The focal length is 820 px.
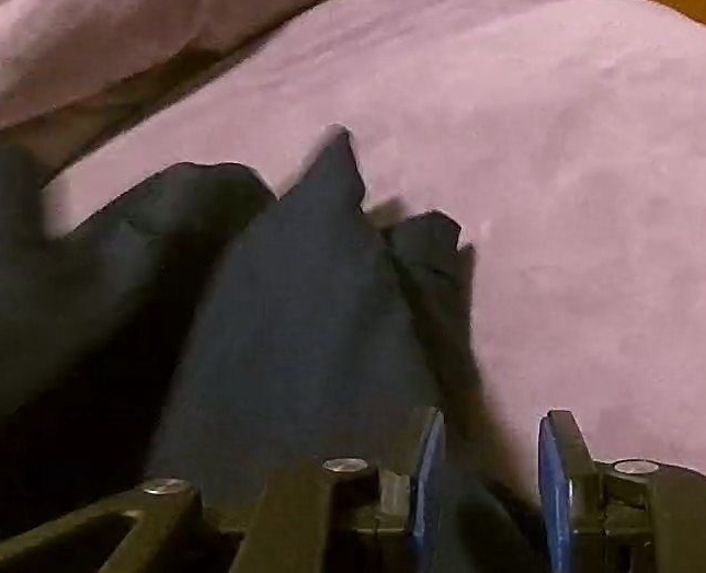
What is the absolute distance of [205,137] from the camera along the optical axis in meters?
0.594

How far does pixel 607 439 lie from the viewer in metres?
0.231

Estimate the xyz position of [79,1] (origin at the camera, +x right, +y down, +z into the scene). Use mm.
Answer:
(-246, -241, 656)

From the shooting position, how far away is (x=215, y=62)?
730mm

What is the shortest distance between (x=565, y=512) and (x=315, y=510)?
32 millimetres

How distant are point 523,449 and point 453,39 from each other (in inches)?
13.16

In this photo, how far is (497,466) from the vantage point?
24.4 cm

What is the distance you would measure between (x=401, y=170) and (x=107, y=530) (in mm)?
344

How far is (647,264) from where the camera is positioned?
0.274 m

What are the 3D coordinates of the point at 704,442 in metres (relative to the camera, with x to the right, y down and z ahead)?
(0.097, 0.045, 0.212)

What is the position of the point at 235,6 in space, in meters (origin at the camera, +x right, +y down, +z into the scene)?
(-0.108, -0.240, 0.679)

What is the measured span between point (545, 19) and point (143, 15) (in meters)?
0.364

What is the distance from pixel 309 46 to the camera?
0.629m

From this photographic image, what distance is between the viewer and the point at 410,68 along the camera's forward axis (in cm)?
50.5

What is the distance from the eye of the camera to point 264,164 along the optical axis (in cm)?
50.2

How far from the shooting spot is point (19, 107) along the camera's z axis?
2.303 feet

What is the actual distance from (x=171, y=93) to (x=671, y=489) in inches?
27.53
